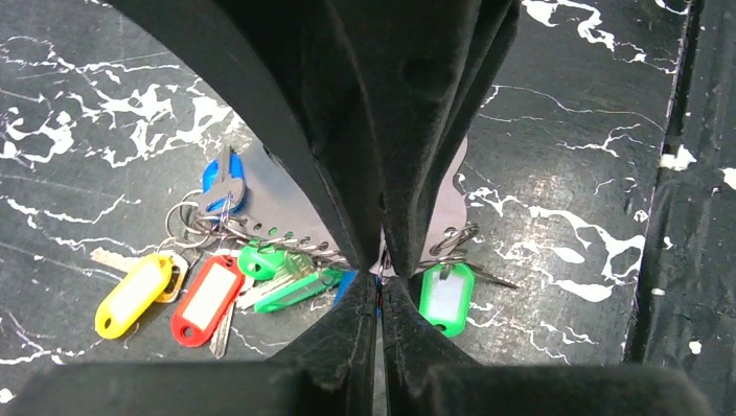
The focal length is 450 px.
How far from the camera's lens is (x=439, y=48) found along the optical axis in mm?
63

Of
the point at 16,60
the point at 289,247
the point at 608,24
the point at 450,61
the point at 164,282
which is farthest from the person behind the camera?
the point at 16,60

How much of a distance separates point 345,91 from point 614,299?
0.604ft

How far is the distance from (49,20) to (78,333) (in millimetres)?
188

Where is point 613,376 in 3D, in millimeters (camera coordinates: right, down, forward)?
(18, 12, 32)

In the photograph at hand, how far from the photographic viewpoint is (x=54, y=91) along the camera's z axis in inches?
10.49

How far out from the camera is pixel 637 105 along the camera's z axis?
0.237 meters

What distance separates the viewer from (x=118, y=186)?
24.8 centimetres

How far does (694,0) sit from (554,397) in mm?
309

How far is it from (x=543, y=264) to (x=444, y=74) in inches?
6.94

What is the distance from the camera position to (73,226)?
24.4 cm

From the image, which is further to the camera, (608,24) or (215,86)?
(608,24)

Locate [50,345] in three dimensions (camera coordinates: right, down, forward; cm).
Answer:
(-16.0, 6.9, 22.9)

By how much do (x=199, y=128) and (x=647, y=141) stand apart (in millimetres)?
240

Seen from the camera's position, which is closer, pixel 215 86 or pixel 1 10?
pixel 215 86

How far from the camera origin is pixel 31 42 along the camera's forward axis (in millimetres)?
277

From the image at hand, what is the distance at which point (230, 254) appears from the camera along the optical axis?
23.2cm

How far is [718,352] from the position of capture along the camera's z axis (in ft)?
0.669

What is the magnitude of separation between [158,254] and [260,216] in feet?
0.208

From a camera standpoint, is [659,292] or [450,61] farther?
[659,292]

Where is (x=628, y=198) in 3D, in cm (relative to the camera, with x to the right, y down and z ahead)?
(13.3, -0.5, 22.5)

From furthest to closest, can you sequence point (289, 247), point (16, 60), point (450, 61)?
point (16, 60)
point (289, 247)
point (450, 61)

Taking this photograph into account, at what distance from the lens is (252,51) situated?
0.070 meters
